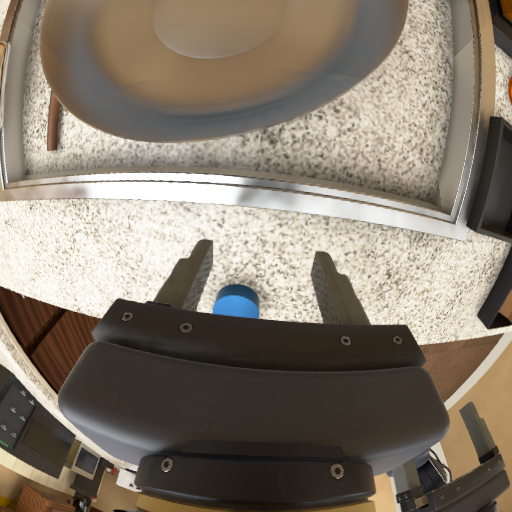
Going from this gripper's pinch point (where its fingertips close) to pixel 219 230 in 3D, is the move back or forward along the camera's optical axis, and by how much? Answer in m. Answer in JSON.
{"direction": "forward", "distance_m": 0.108}

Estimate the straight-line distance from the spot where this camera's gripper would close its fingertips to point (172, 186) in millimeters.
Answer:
112

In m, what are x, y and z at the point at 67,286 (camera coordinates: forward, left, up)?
(0.326, 0.330, -0.053)

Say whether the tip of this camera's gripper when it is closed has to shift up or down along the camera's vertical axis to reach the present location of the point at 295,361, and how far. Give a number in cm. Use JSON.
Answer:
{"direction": "down", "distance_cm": 2.8}

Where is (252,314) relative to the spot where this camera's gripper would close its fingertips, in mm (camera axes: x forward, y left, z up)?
(133, 9, -73)

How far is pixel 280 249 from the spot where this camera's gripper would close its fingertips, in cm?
11.9

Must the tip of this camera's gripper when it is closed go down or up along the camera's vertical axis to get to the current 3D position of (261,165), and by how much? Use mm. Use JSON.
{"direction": "up", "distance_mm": 95}

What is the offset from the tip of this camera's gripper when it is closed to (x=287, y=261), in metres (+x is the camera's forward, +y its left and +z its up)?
(0.124, -0.033, -0.005)

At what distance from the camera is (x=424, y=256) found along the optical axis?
0.277 m

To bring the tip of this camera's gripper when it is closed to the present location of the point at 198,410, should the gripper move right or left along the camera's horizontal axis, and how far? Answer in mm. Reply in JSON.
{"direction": "left", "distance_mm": 18}

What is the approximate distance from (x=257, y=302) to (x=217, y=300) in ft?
0.166

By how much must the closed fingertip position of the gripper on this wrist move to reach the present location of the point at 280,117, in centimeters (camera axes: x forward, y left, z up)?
(-2.5, -1.1, 9.2)

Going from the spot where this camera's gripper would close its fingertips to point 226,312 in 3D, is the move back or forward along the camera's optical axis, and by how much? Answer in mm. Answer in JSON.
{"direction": "forward", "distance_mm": 133}

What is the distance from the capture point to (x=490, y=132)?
0.483 ft

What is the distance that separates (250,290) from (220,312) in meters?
0.048

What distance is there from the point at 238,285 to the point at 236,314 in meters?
0.037

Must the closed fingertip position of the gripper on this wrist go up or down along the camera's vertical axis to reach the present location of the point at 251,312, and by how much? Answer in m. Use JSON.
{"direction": "down", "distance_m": 0.070}

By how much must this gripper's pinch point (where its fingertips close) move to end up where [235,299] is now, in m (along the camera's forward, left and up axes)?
(0.122, 0.030, -0.051)

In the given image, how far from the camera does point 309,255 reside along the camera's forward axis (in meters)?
0.283

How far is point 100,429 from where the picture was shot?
1.45 inches
